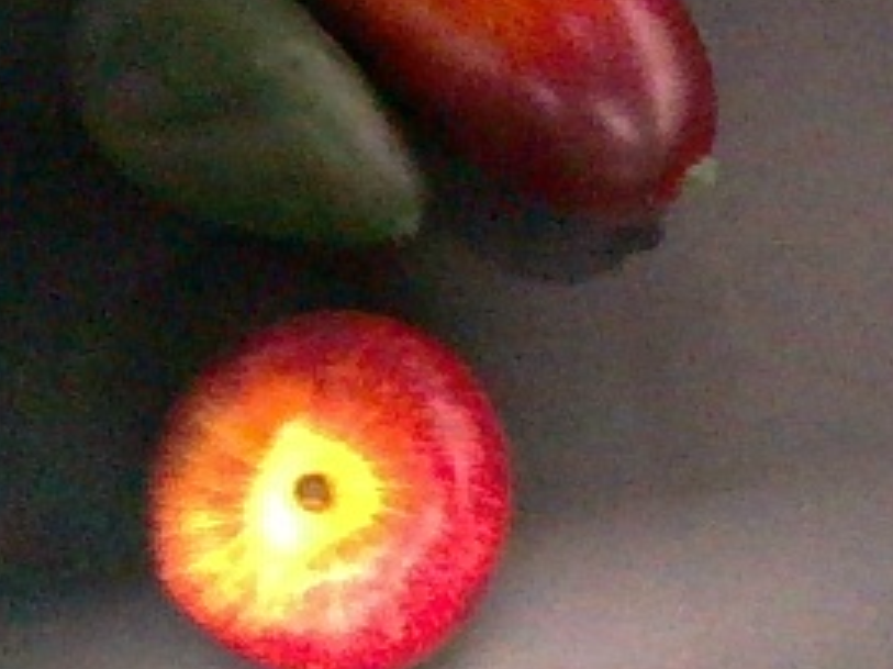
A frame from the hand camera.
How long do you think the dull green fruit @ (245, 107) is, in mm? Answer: 99 mm
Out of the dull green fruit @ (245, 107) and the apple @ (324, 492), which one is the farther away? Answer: the dull green fruit
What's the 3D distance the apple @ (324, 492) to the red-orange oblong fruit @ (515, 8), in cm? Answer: 12.2 cm
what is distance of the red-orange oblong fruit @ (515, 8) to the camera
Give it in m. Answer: 0.298 m
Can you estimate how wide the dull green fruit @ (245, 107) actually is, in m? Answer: 0.055 m
